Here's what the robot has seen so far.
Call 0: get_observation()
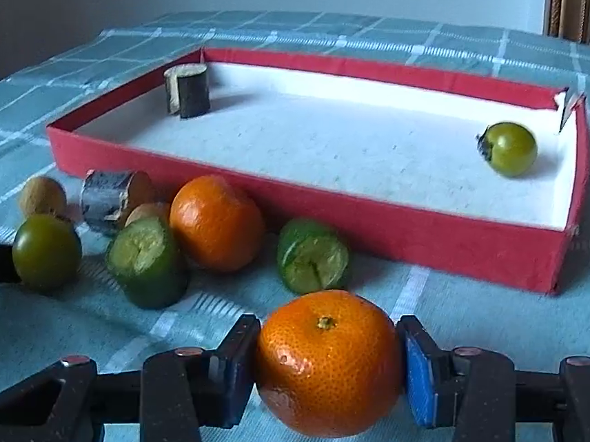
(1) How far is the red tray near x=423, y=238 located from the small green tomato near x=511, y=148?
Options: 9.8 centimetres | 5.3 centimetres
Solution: 9.8 centimetres
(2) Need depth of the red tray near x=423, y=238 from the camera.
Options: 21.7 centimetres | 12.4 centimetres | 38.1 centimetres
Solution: 21.7 centimetres
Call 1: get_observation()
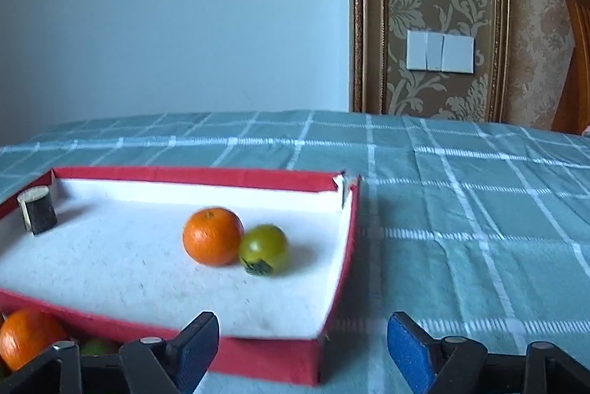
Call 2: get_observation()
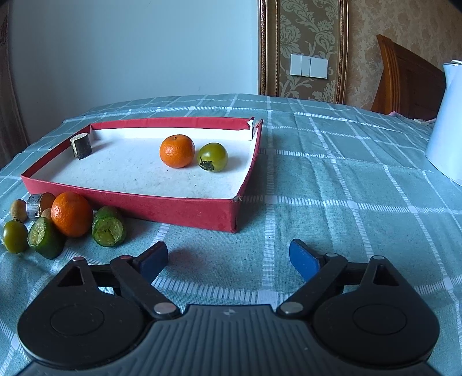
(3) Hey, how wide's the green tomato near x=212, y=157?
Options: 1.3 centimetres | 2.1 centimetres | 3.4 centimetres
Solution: 3.4 centimetres
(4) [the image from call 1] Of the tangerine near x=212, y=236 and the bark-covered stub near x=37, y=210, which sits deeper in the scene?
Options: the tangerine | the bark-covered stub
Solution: the bark-covered stub
